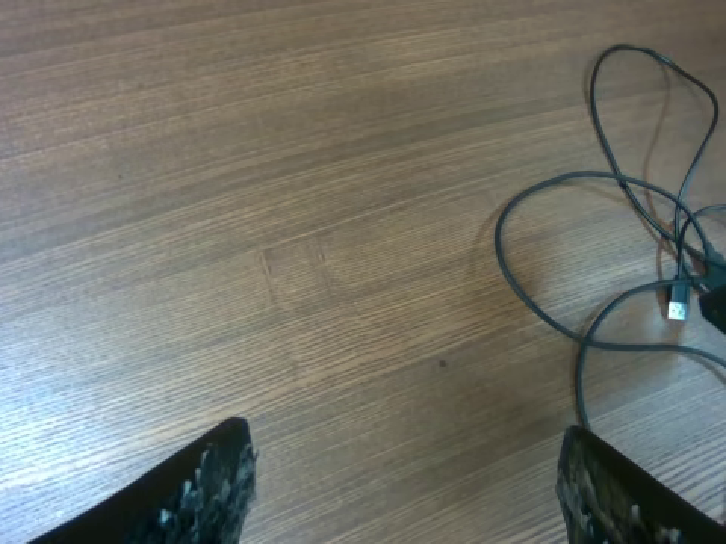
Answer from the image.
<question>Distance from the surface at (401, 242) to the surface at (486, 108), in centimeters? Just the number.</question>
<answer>13.6</answer>
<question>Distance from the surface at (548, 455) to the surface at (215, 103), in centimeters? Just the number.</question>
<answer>33.6</answer>
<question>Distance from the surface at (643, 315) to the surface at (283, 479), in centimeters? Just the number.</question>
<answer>28.0</answer>
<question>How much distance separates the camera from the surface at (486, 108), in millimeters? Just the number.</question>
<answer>384</answer>
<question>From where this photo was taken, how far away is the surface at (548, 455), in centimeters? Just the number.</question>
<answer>31.7</answer>
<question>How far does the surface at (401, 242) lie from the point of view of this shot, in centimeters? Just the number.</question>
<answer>34.6</answer>
